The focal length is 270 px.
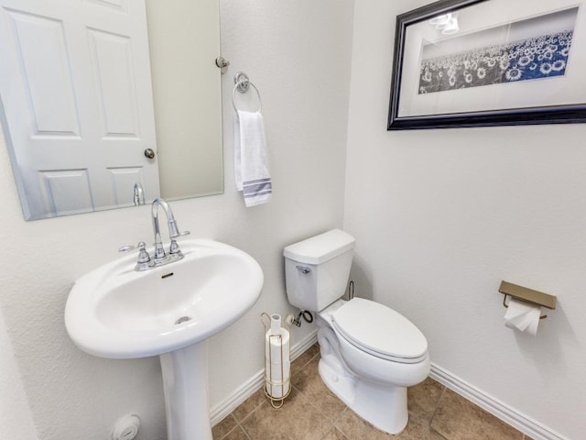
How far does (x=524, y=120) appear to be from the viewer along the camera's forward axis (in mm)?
1029

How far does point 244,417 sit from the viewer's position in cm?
126

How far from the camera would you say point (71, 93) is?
707mm

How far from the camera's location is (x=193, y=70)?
36.2 inches

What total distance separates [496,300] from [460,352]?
0.35 meters

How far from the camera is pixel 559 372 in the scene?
108 centimetres

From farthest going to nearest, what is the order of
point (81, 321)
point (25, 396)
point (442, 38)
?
1. point (442, 38)
2. point (25, 396)
3. point (81, 321)

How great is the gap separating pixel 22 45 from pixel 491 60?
152 cm

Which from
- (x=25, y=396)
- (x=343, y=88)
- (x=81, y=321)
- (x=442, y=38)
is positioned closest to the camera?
(x=81, y=321)

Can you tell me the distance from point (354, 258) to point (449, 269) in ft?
1.81

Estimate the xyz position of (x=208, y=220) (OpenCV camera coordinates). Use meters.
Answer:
(-0.33, 0.00, 1.05)

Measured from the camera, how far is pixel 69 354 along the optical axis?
2.58 ft

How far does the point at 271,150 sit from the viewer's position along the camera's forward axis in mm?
1218

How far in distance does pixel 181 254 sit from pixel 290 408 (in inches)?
38.5

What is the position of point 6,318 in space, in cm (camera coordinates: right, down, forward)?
(-72, 25, 67)

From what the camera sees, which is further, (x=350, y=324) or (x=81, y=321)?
(x=350, y=324)

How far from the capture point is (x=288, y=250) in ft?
4.35

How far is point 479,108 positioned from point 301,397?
62.2 inches

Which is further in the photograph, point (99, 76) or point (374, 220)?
point (374, 220)

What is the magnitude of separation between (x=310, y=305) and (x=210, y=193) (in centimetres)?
77

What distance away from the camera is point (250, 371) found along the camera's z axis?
4.44 ft

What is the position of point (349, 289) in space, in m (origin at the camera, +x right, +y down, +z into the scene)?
(0.38, 0.46, 1.79)

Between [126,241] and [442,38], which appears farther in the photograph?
[442,38]
